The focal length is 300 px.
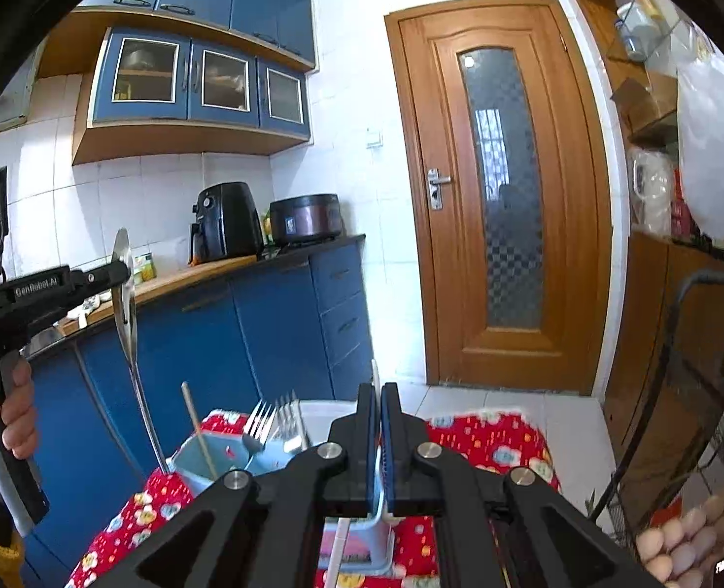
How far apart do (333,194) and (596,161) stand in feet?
3.72

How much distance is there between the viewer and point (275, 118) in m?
1.16

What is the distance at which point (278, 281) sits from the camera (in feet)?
3.19

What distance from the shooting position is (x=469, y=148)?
1111 millimetres

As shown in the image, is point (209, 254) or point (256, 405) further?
point (209, 254)

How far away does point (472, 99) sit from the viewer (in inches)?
40.70

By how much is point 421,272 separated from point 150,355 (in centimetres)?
112.5

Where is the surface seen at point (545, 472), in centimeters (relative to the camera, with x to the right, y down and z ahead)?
(22.6, 21.7, 27.4)

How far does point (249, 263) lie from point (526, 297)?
1.10 meters

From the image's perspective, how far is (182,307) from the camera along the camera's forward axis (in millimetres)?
652

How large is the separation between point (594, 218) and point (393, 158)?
0.91 metres

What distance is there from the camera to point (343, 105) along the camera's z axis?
129.4cm

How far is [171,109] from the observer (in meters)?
0.72

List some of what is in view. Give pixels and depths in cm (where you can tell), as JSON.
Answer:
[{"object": "red flowered cloth", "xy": [488, 436], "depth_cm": 36.1}, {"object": "white chopstick", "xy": [335, 563]}, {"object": "blue holder", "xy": [216, 460], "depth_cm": 25.5}, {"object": "metal spatula", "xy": [127, 318], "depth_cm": 18.6}]

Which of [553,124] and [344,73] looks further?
[344,73]

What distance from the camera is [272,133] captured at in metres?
1.18

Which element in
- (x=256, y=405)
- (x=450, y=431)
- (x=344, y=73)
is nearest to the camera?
(x=450, y=431)

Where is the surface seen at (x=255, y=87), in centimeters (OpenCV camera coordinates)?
(-46.8, -90.1, 102.6)
